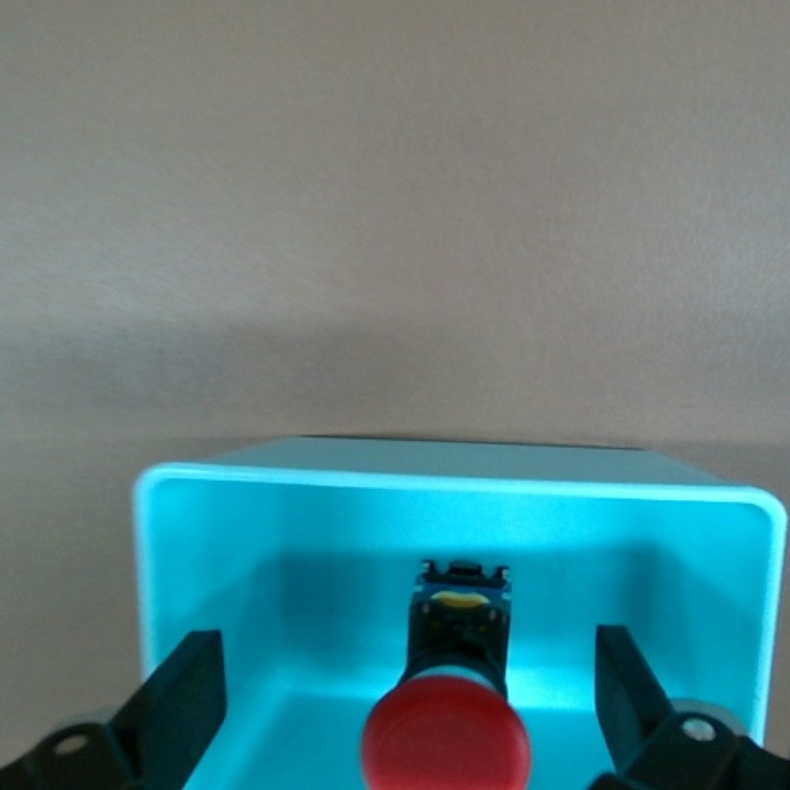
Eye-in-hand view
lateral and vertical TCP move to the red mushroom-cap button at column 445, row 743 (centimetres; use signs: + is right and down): [0.9, 0.7]
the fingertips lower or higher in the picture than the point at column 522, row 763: higher
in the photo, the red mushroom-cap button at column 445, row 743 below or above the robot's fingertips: below
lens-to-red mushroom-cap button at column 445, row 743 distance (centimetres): 13.4
